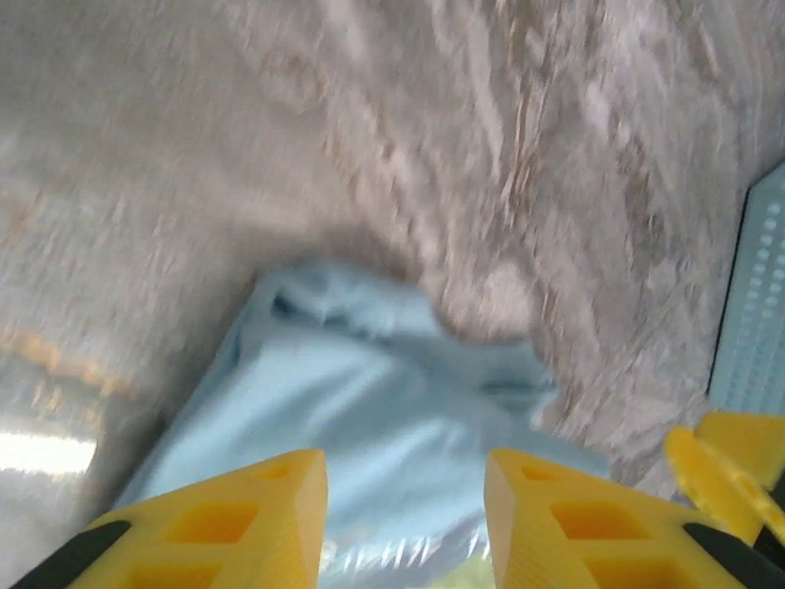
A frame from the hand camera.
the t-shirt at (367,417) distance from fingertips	9 centimetres
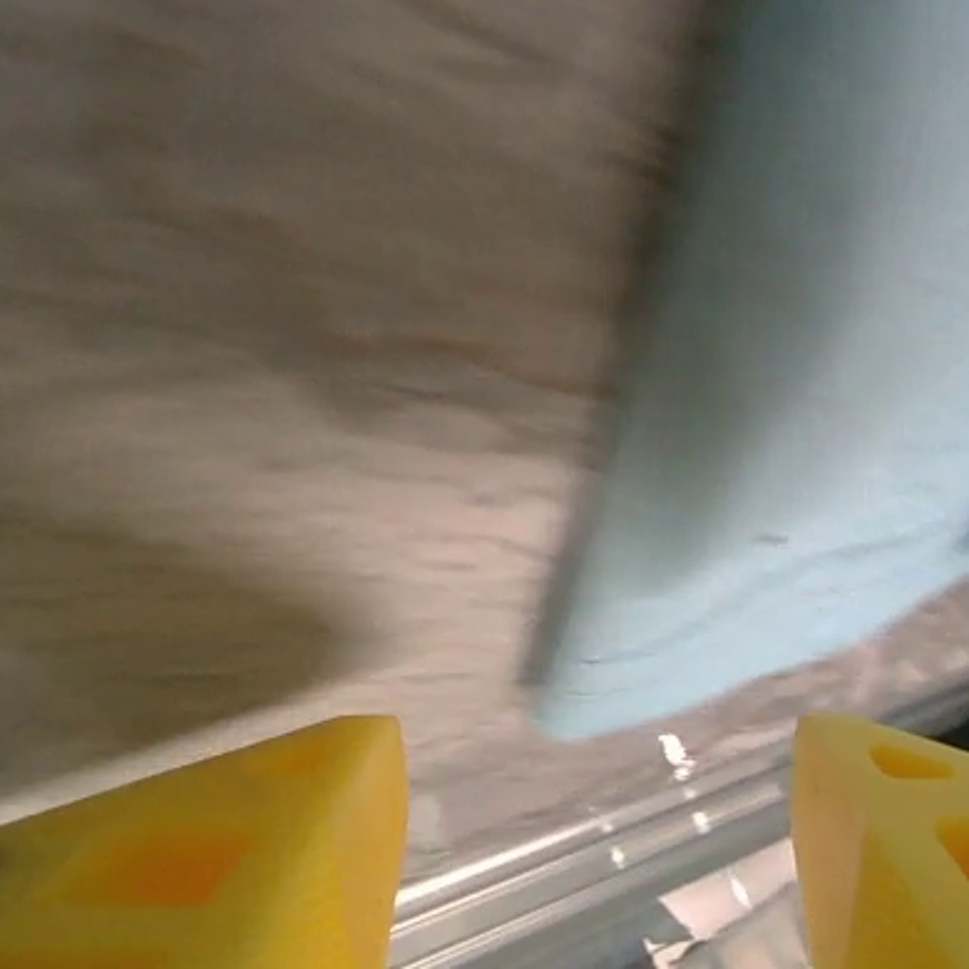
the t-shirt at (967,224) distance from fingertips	6 centimetres
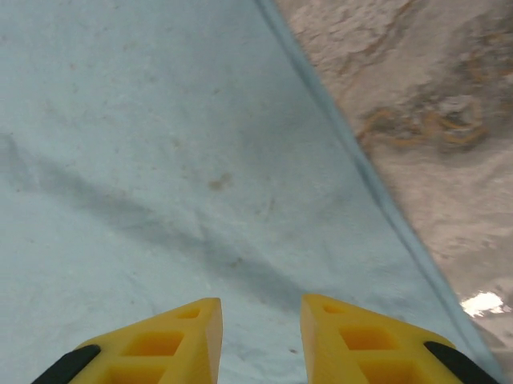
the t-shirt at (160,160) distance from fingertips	11 centimetres
